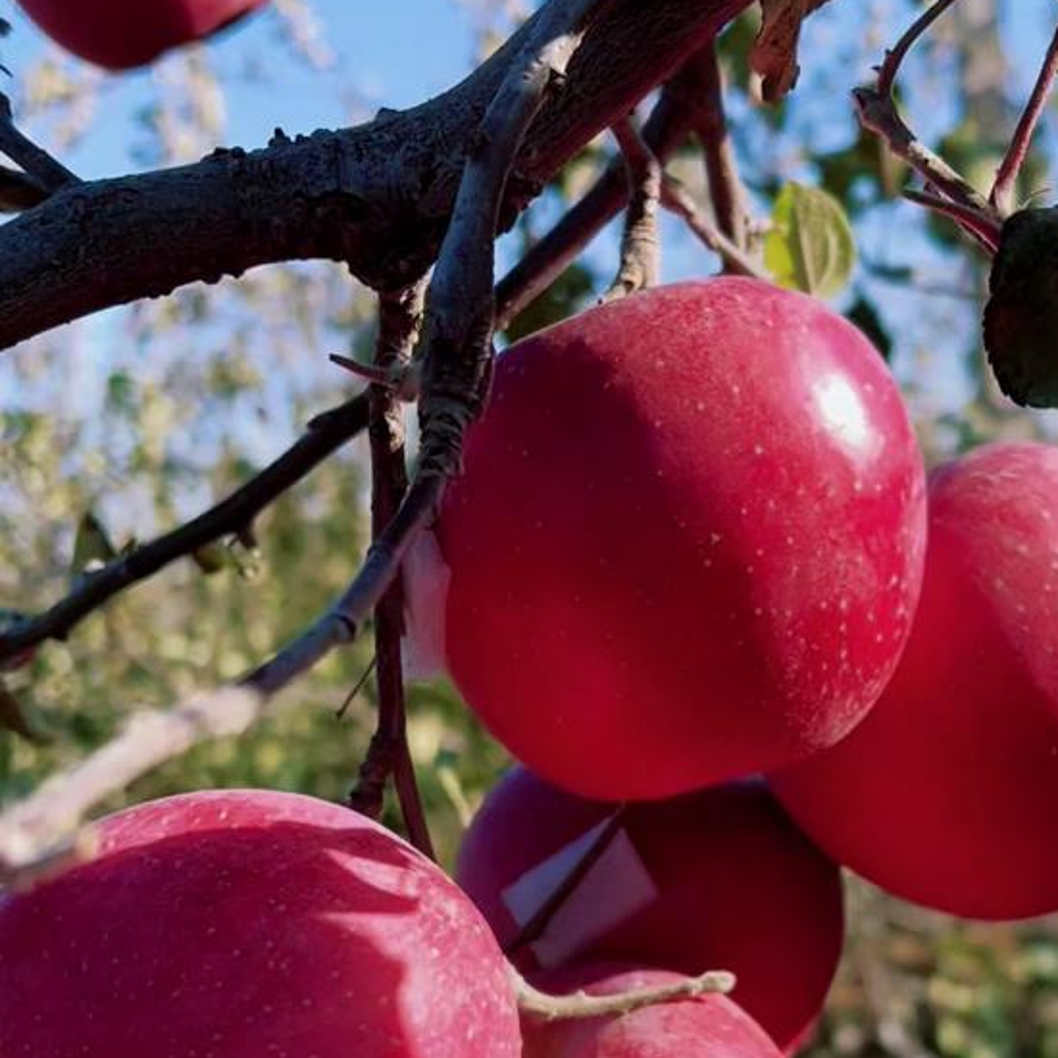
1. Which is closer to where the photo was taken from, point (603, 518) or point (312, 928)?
point (312, 928)
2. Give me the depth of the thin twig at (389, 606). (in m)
0.391m
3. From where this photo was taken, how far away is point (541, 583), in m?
0.453m
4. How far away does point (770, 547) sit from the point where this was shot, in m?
0.452m
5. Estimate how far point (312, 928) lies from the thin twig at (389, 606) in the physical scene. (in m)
0.048m
